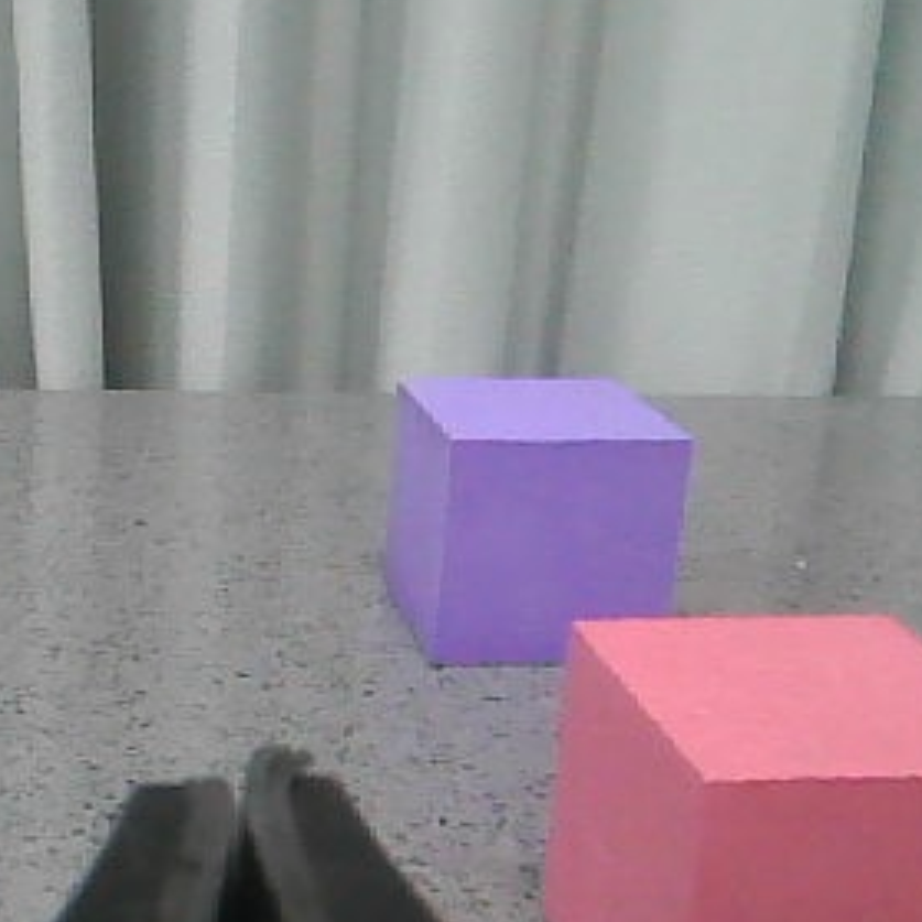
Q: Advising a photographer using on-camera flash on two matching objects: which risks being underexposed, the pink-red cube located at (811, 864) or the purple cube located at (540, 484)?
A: the purple cube
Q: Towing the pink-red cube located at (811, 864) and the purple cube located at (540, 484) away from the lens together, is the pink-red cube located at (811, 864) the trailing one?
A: yes
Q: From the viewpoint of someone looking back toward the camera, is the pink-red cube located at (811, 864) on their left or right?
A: left
